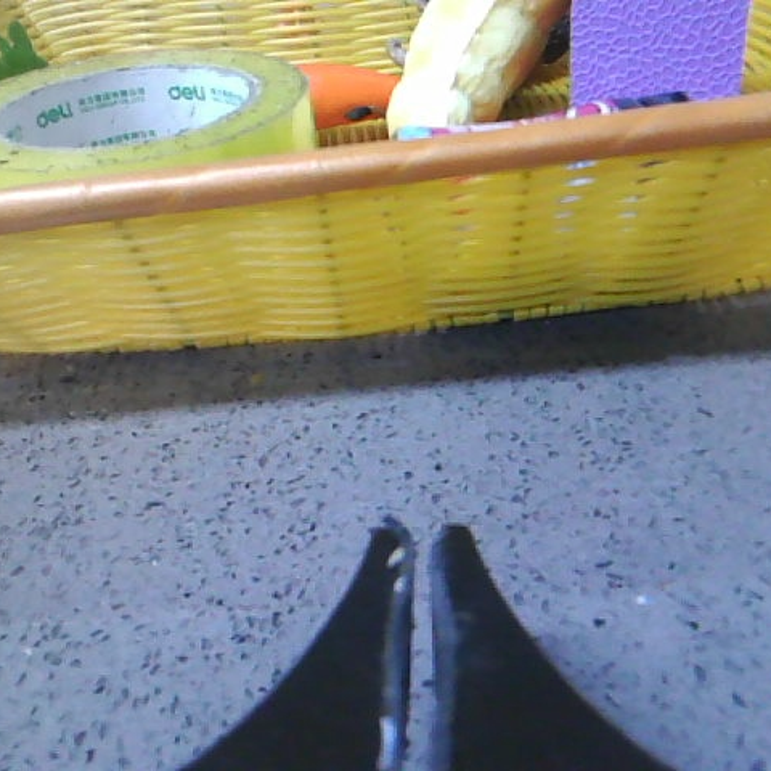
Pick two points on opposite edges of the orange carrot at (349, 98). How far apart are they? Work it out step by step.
True size ~ 2.4 cm
Edge pixels: (349, 65), (349, 122)
Apparent size = 122 - 65 = 57 px
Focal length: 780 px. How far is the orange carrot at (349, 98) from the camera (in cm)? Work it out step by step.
Depth = focal length * true size / apparent size = 780 * 2.4 / 57 = 32.8 cm
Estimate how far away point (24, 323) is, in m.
0.205
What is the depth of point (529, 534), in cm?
17.2
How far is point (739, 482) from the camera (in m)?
0.180
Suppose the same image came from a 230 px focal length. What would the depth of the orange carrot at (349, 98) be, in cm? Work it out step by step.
Depth = focal length * true size / apparent size = 230 * 2.4 / 57 = 9.7 cm
